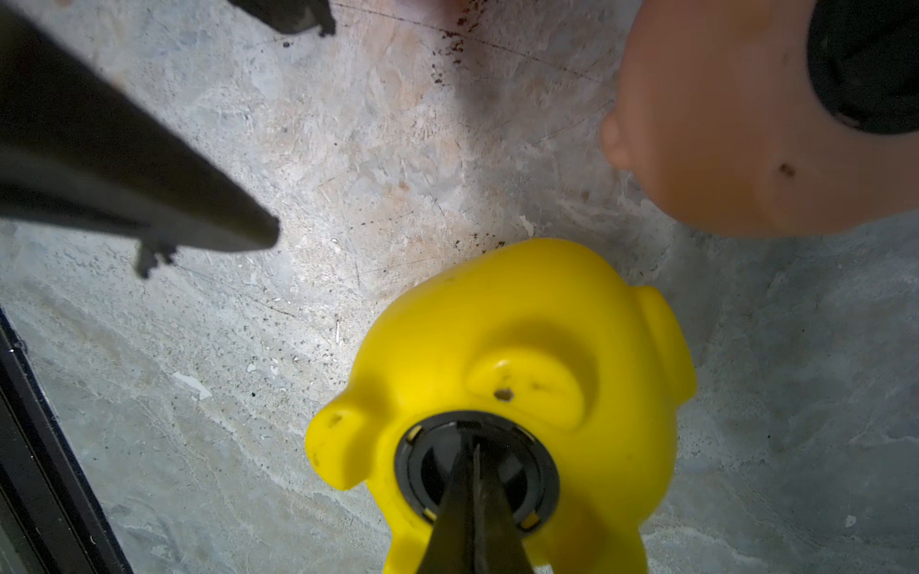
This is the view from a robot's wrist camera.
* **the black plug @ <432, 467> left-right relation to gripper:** left
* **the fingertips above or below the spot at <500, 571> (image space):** above
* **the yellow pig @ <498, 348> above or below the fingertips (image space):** above
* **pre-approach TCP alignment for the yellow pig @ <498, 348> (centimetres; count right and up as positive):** (0.7, 4.1)
